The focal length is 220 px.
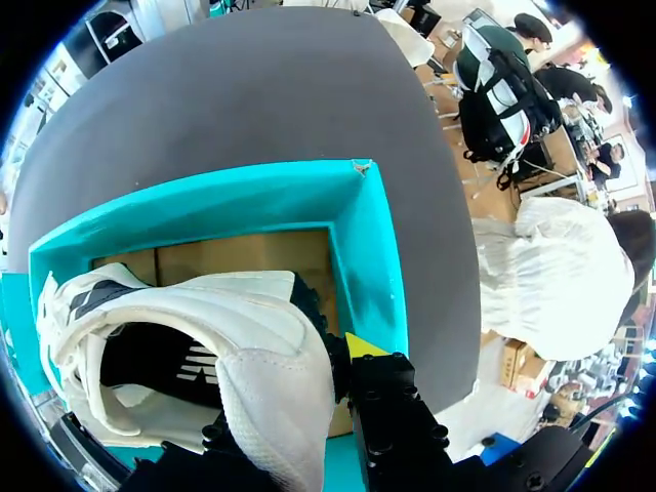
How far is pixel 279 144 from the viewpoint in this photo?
0.812ft

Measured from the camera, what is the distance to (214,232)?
20.1 centimetres

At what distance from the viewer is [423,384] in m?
0.253

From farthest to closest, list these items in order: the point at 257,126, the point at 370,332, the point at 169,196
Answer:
1. the point at 257,126
2. the point at 370,332
3. the point at 169,196

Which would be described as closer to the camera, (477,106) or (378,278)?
(378,278)

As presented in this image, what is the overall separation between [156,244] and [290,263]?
16.3 cm

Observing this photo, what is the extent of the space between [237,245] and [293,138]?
15.2cm

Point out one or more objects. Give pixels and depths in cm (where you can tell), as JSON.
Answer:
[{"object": "shoebox wall", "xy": [364, 247], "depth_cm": 13.8}, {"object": "shoe", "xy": [206, 319]}]

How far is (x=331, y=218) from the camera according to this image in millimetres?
210

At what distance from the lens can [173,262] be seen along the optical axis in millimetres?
209

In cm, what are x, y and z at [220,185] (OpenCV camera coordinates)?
(-5.5, -3.4, 10.0)

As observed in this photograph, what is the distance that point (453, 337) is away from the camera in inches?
10.53

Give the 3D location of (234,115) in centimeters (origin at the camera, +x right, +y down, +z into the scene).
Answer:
(-12.9, -19.0, 24.0)

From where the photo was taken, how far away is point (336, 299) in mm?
239

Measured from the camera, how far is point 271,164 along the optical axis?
0.339 feet

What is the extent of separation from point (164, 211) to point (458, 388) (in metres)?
0.453

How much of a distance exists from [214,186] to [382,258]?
3.81 inches

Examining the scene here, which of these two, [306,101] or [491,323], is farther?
[491,323]
